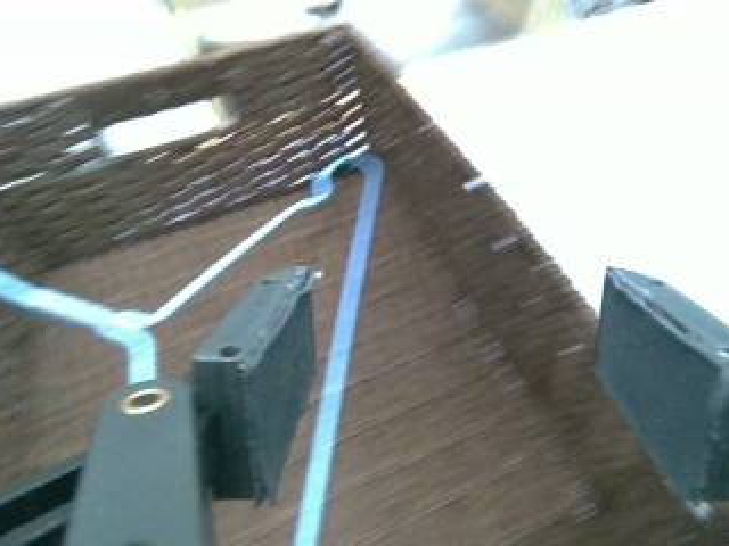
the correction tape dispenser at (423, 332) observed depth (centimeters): not in the image
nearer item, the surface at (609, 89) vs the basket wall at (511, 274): basket wall at (511, 274)
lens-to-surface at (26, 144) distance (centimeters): 31
